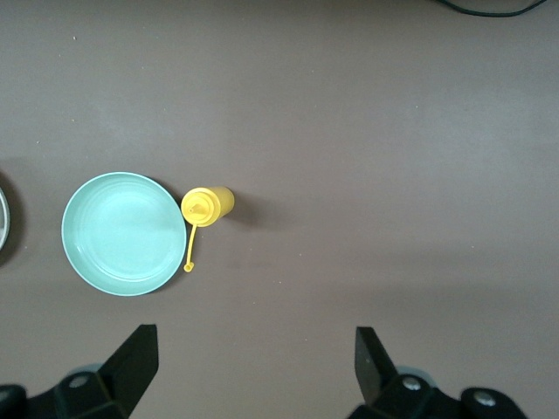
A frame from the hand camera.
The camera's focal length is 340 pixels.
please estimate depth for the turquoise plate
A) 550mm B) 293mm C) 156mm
A
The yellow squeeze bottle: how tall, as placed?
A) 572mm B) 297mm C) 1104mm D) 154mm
D
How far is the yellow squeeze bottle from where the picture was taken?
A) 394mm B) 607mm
A
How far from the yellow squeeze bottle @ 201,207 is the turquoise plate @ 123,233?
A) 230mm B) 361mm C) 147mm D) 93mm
A
